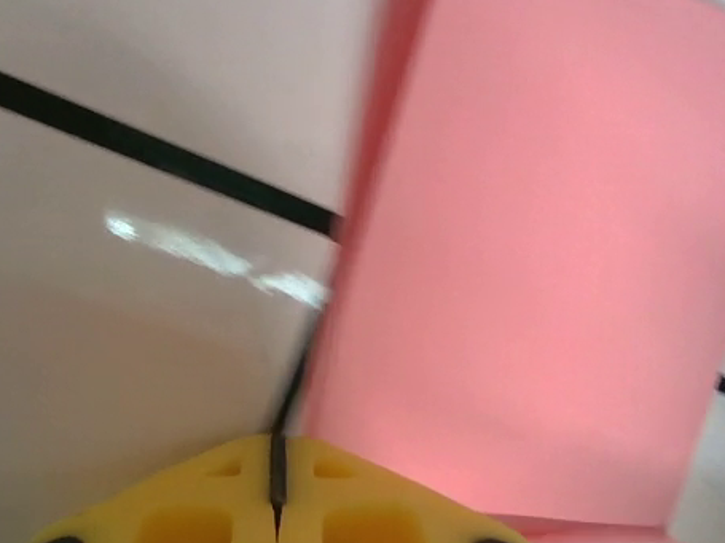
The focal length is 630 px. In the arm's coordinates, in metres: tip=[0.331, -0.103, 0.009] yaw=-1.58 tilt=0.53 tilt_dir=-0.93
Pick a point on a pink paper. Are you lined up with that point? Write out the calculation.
Pink paper: at (550, 242)
Spot straight below the gripper: (271, 461)
Gap right in the image ≈ 0.054 m
Gap up in the image ≈ 0.030 m
Image right, in the arm's axes = (cos(yaw), sin(yaw)) = (cos(-1.58), sin(-1.58)) = (-0.009, -1.000)
Image up, in the arm's axes = (-sin(yaw), cos(yaw)) = (1.000, -0.009)
Move = gap right × image right + gap up × image up = 0.054 × (-0.009, -1.000) + 0.030 × (1.000, -0.009) = (0.030, -0.054) m
Goal = tip + move = (0.331, -0.103) + (0.030, -0.054) = (0.361, -0.157) m
Length of the move = √(0.030² + (-0.054)²) = 0.062 m
Lined up (within 0.02 m)? 0.062 ≥ 0.02, so no
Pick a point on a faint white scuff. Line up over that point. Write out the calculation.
Faint white scuff: at (174, 242)
Spot straight below the gripper: (271, 461)
Gap right in the image ≈ -0.014 m
Gap up in the image ≈ 0.035 m
Image right, in the arm's axes = (cos(yaw), sin(yaw)) = (cos(-1.58), sin(-1.58)) = (-0.009, -1.000)
Image up, in the arm's axes = (-sin(yaw), cos(yaw)) = (1.000, -0.009)
Move = gap right × image right + gap up × image up = -0.014 × (-0.009, -1.000) + 0.035 × (1.000, -0.009) = (0.035, 0.014) m
Goal = tip + move = (0.331, -0.103) + (0.035, 0.014) = (0.366, -0.089) m
Length of the move = √(0.035² + 0.014²) = 0.038 m
Lined up before the move (within 0.02 m)? 0.038 ≥ 0.02, so no
